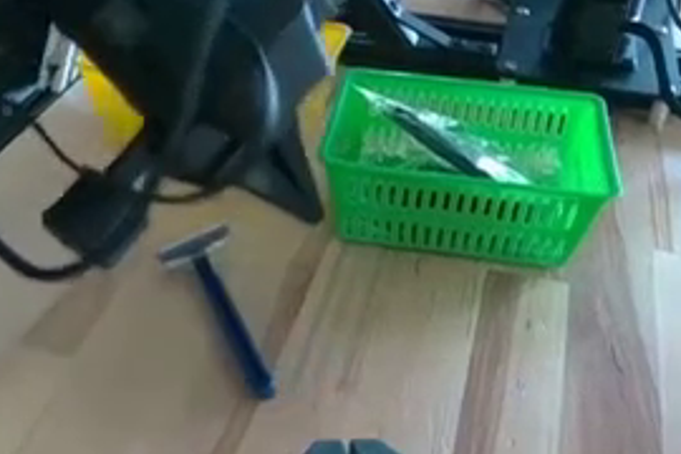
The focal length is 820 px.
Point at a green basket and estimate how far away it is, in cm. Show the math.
Location: (447, 213)
Endpoints: (323, 148), (618, 188)
Size in the image = √((618 − 323)² + (188 − 148)²) = 298 px
Real size ≈ 15.5 cm
Distance = focal length × real size ÷ size in the image = 820 × 15.5 ÷ 298 = 42.7 cm
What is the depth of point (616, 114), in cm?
58.3
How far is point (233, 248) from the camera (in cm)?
46.0
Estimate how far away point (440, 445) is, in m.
0.356
